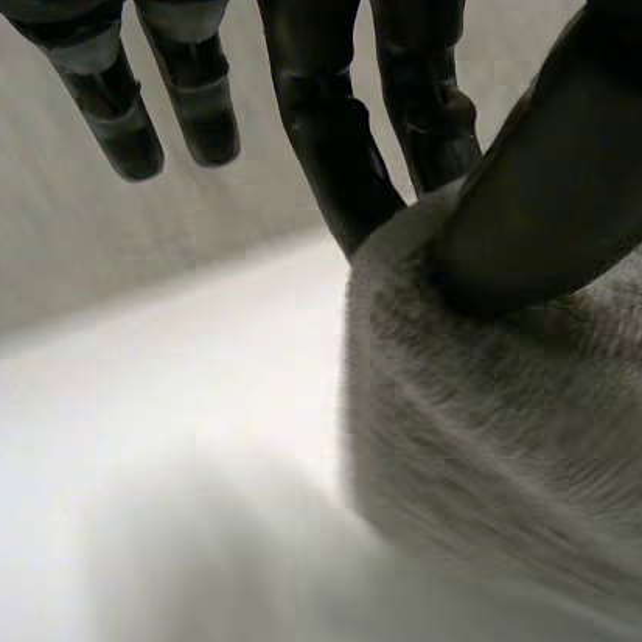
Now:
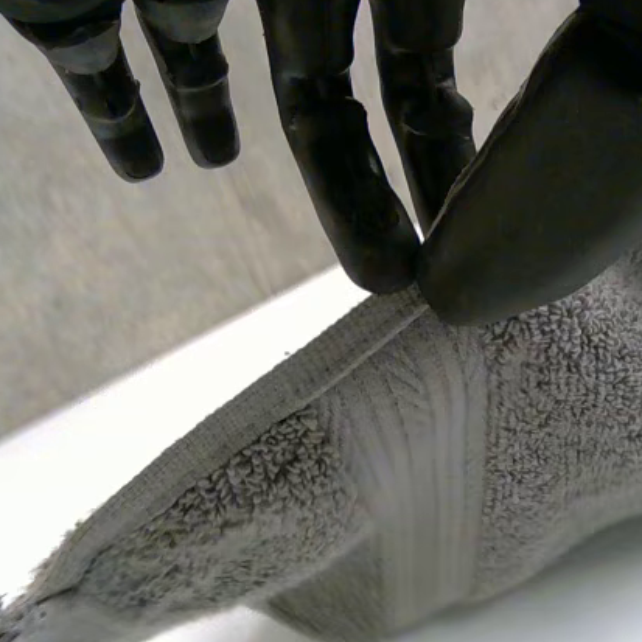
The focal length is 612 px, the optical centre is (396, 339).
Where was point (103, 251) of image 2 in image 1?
[8, 205]
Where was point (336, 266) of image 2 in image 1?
[289, 255]
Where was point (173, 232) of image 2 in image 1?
[98, 194]
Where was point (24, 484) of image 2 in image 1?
out of view
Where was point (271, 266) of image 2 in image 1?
[213, 247]
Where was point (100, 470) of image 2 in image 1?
out of view
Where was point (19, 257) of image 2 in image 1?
out of view
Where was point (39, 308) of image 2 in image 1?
out of view
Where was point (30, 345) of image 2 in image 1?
out of view
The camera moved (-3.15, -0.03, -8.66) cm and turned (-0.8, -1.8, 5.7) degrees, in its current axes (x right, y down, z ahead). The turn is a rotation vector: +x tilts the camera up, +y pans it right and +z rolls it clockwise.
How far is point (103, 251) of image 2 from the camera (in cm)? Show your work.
Same point in image 1: (8, 205)
Lens distortion: small
Without the rotation = (8, 205) rotated by (0.8, 1.8, -5.7) degrees = (22, 236)
Shift in x = 22 - 103 = -81 px
Pixels from centre = 22 - 396 = -374 px
Depth = (focal length × move right - pixels from centre × move ahead) / shift = (612 × (-3.15) - (-374) × (-8.66)) / (-81) = (-1927.8 - 3238.84) / (-81) = -5166.64 / (-81) = 63.8 cm
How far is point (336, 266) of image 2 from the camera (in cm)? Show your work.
Same point in image 1: (289, 255)
Lens distortion: small
Without the rotation = (289, 255) rotated by (0.8, 1.8, -5.7) degrees = (300, 257)
Shift in x = 300 - 336 = -36 px
Pixels from centre = 300 - 396 = -96 px
Depth = (focal length × move right - pixels from centre × move ahead) / shift = (612 × (-3.15) - (-96) × (-8.66)) / (-36) = (-1927.8 - 831.36) / (-36) = -2759.16 / (-36) = 76.6 cm
